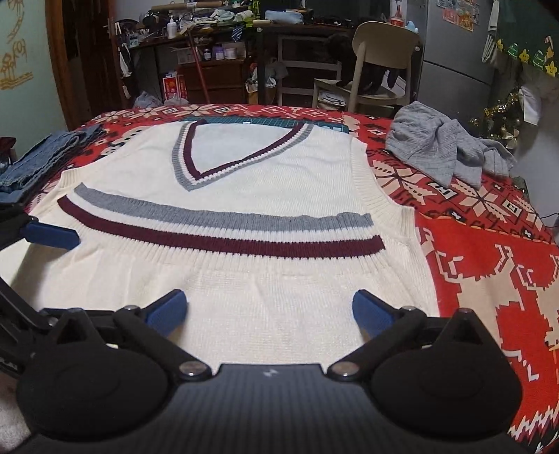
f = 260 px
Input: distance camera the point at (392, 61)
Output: 79.6 centimeters
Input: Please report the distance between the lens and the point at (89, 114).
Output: 223.4 centimeters
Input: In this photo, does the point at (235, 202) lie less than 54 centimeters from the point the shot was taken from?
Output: Yes
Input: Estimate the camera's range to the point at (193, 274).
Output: 16.8 centimeters
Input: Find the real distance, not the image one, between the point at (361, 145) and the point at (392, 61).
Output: 83.2 centimeters
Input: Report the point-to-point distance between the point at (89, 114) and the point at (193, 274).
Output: 319.9 centimeters
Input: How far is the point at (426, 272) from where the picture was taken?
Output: 16.0 centimeters
